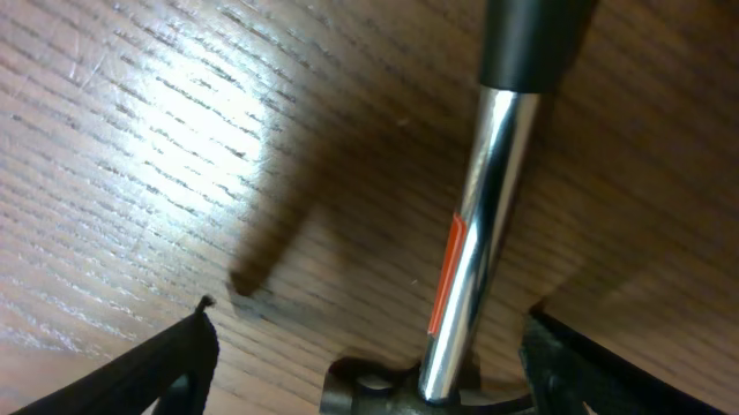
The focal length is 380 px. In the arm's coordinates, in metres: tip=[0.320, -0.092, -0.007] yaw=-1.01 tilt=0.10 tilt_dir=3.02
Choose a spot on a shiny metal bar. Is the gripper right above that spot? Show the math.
Shiny metal bar: at (506, 114)
Where the gripper would land: (367, 321)
Offset right in the picture: about 0.023 m
Offset up in the picture: about 0.060 m
Picture right, in the arm's axes = (cos(yaw), sin(yaw)) = (cos(-1.01), sin(-1.01)) = (0.532, -0.847)
Picture up, in the arm's axes = (-sin(yaw), cos(yaw)) = (0.847, 0.532)
Move = offset right * picture right + offset up * picture up = 0.023 * (0.532, -0.847) + 0.060 * (0.847, 0.532) = (0.063, 0.012) m
New position = tip + move = (0.320, -0.092) + (0.063, 0.012) = (0.383, -0.080) m
Distance to move = sqrt(0.063^2 + 0.012^2) = 0.064 m
Lined up (within 0.02 m)? 0.064 >= 0.02, so no
